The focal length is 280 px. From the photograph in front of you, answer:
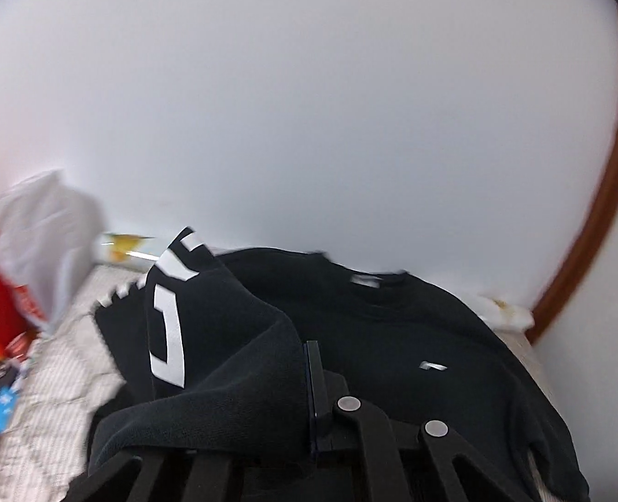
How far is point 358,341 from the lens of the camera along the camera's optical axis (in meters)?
0.390

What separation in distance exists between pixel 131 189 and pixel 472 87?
54.7 centimetres

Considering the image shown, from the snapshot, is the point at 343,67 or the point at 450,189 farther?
the point at 450,189

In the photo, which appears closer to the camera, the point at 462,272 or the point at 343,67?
the point at 343,67

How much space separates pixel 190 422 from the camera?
0.058 metres

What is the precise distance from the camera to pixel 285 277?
0.402 m

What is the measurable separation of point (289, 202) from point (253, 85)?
0.178m

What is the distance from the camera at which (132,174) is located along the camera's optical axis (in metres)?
0.369

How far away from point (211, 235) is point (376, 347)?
307mm

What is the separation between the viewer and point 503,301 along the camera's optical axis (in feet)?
1.766

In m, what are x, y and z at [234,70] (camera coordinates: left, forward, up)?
(0.094, 0.309, 0.239)

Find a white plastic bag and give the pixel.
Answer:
(42, 223)

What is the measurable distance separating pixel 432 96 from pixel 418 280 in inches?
11.94

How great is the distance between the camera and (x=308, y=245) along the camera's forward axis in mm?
450

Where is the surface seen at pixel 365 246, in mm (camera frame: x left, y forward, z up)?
(-92, 455, 8)

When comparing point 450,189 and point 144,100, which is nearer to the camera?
point 144,100

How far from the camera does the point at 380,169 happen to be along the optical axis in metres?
0.390

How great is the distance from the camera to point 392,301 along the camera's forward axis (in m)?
0.434
